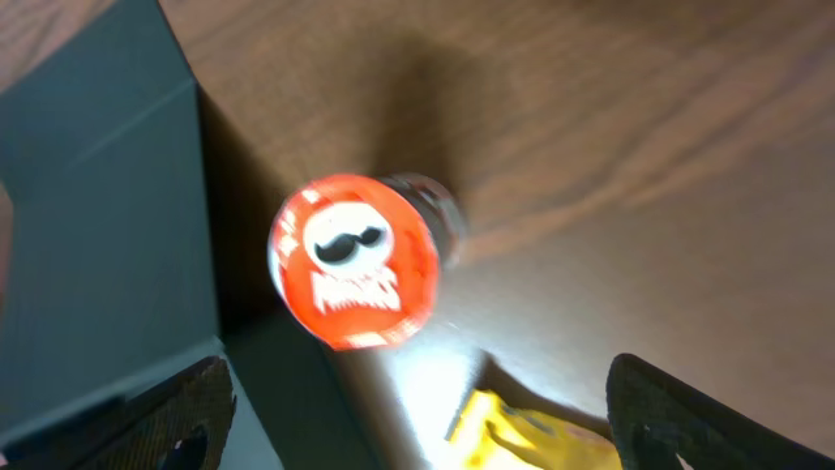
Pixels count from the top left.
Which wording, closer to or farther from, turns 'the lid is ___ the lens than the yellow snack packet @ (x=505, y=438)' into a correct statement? Closer to.
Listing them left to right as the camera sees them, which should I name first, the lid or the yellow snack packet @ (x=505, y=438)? The lid.
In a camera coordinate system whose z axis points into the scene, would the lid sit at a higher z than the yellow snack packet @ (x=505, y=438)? No.
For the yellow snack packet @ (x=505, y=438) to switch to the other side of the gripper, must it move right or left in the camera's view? Left.
